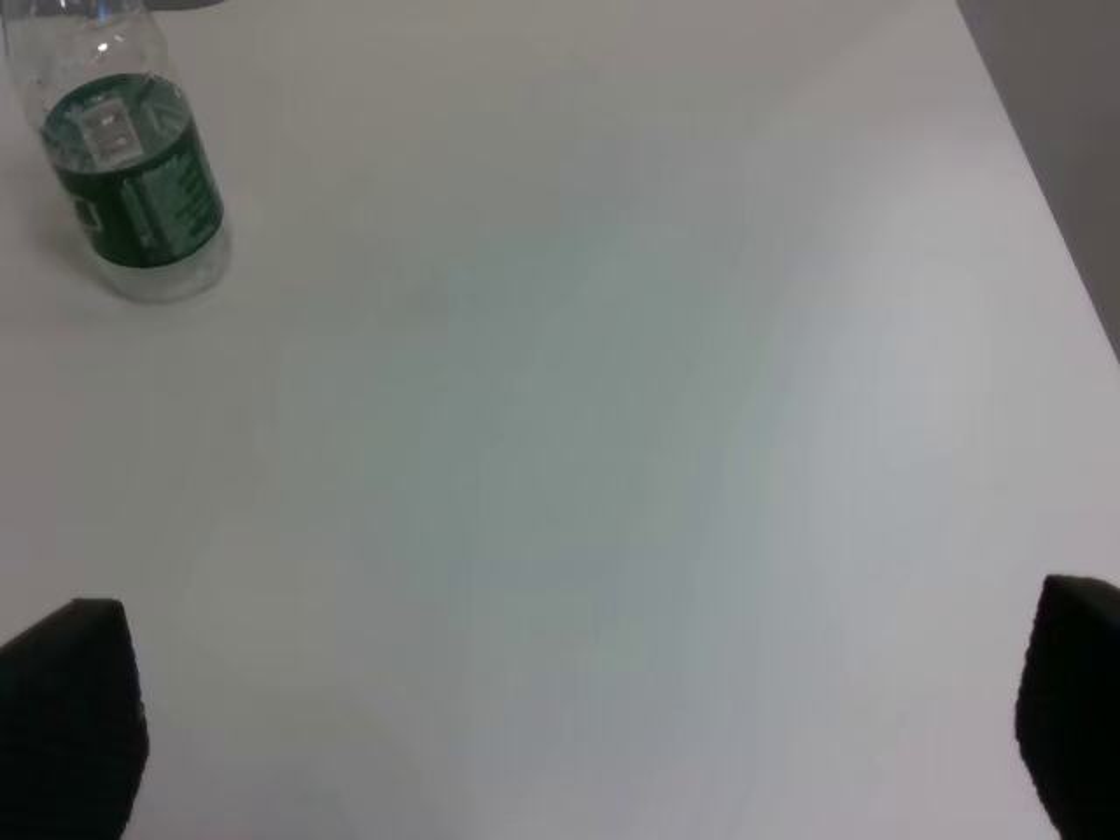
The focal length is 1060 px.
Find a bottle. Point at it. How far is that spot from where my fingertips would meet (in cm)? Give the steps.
Where the fingertips would meet: pixel (585, 686), depth ≈ 12.0 cm
Bottle: pixel (107, 105), depth ≈ 36.6 cm
Forward = object depth - fingertip depth = 36.6 - 12.0 = 24.6 cm
Right of the fingertips ≈ -15.8 cm
Down from the fingertips ≈ -13.7 cm
Total distance = √(forward² + right² + down²) = √(24.6² + (-15.8)² + (-13.7)²) = 32.3 cm
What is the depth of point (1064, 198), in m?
0.776
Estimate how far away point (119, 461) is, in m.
0.397
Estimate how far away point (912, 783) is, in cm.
34.4
